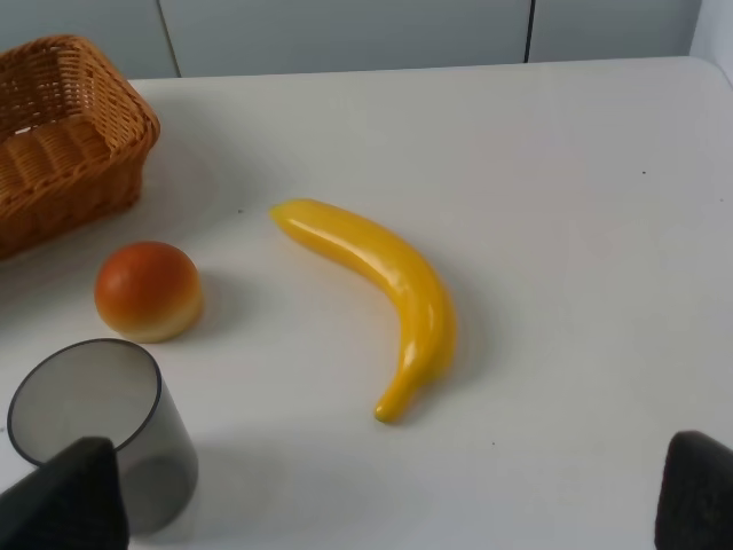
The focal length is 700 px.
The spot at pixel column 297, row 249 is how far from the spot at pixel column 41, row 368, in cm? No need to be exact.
Estimated: 21 cm.
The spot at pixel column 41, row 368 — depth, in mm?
Approximately 335 mm.
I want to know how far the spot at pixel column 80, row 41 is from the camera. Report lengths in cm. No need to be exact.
The camera is 57 cm from the spot at pixel column 80, row 41.
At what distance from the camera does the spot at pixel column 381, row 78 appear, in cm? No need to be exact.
About 64 cm from the camera.
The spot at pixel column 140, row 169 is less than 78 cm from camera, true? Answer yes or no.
Yes
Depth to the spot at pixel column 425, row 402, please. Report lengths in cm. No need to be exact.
42 cm or so.
